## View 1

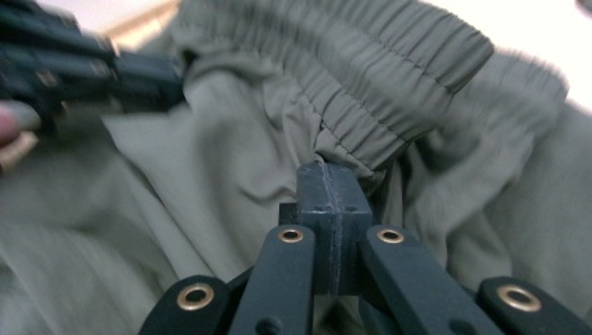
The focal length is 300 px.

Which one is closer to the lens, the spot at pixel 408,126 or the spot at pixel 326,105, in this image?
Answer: the spot at pixel 408,126
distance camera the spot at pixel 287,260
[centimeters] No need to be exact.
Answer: 6 centimeters
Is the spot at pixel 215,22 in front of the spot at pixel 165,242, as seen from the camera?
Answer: no
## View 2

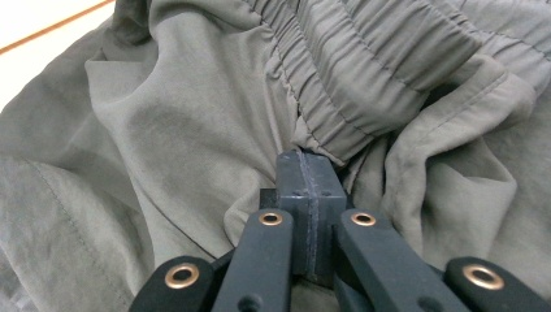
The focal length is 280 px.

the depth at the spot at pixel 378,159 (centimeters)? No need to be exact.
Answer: 10 centimeters
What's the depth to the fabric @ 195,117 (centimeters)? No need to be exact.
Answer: 11 centimeters
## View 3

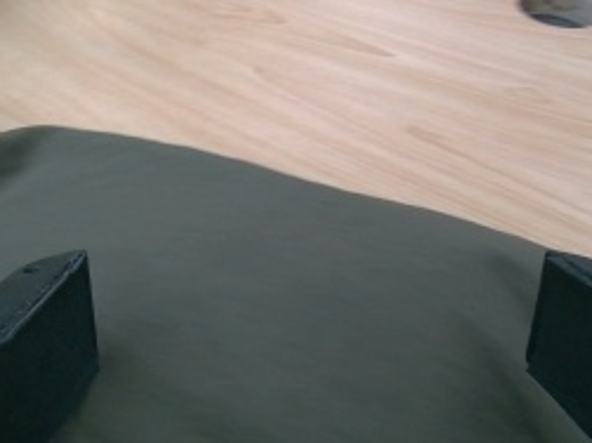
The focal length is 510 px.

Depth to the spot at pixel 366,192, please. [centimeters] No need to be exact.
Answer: 22 centimeters
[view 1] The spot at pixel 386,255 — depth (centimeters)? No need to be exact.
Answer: 6 centimeters
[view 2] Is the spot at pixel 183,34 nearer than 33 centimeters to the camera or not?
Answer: yes
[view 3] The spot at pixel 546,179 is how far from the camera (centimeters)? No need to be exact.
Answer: 23 centimeters
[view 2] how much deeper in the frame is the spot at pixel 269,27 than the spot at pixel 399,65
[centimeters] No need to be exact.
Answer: 5 centimeters
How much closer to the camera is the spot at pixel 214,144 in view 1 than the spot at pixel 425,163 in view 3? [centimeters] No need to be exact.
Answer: 11 centimeters
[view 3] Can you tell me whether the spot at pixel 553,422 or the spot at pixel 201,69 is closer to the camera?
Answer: the spot at pixel 553,422
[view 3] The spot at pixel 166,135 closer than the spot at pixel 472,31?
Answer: yes
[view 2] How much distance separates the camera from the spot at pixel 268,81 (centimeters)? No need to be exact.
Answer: 13 centimeters
